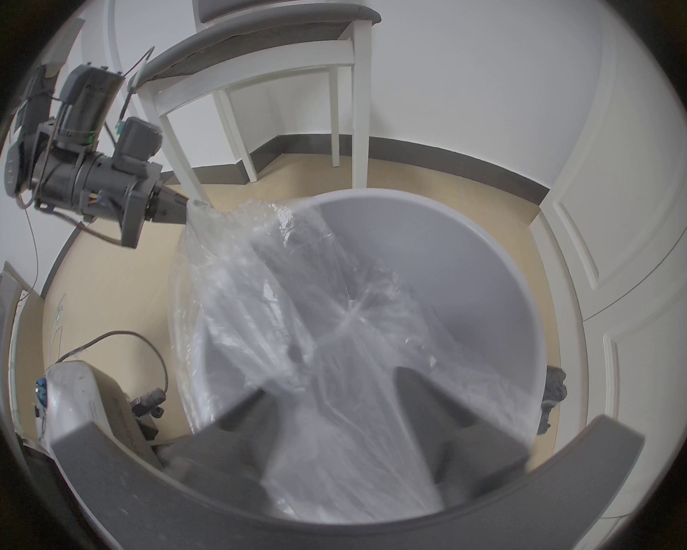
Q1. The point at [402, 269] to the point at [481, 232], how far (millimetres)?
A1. 93 millimetres

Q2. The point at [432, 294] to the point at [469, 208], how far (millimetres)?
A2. 500 millimetres

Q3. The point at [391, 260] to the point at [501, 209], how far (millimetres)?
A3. 636 millimetres

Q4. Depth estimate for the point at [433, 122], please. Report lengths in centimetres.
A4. 49.1 centimetres

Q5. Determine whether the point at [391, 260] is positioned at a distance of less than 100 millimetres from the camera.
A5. no

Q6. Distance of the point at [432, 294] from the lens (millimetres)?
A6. 193 millimetres

